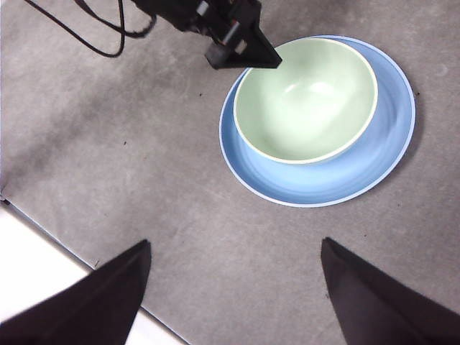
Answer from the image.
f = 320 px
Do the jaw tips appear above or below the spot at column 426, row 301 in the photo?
Above
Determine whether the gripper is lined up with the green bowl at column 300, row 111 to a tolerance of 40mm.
No
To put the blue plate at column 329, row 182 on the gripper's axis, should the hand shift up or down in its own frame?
Down
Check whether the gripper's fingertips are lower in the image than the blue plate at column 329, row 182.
Yes
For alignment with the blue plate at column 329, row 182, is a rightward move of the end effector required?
Yes
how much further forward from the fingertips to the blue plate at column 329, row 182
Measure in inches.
7.9in
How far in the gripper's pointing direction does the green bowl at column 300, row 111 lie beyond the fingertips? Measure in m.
0.265m
